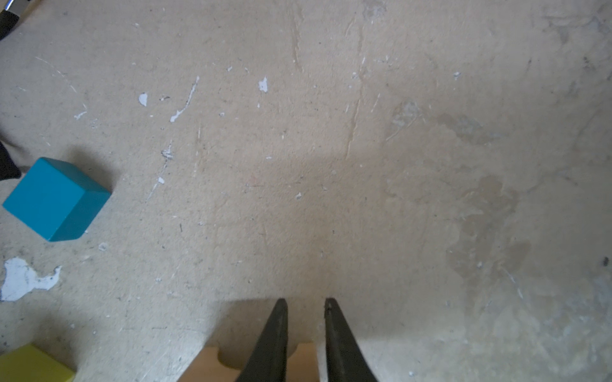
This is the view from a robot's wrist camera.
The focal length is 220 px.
Q1. how far is the teal cube off the gripper line vertically in the hand cam
Report lengths in millimetres. A rough figure will do.
A1. 36 mm up in the wrist view.

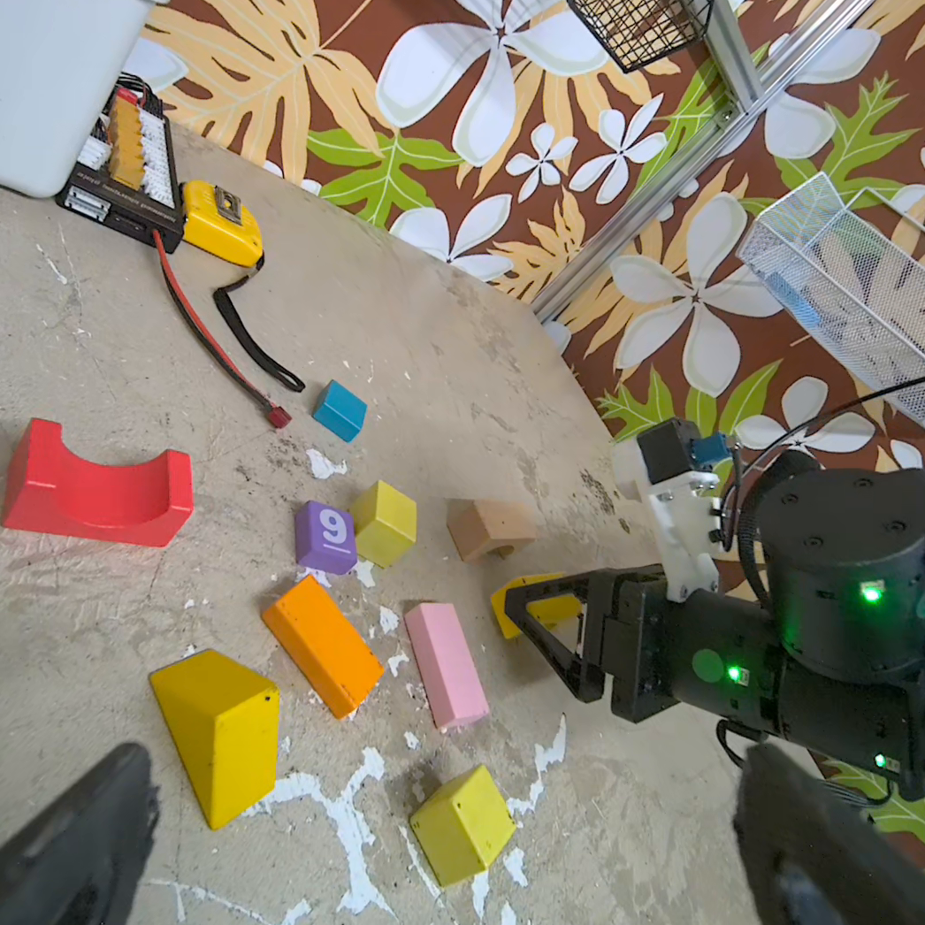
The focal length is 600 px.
Q2. how far is the yellow-green cube at 463,828 off the gripper line vertically in the hand cam
Report lengths in millimetres. A rough figure will do.
A2. 160 mm down in the wrist view.

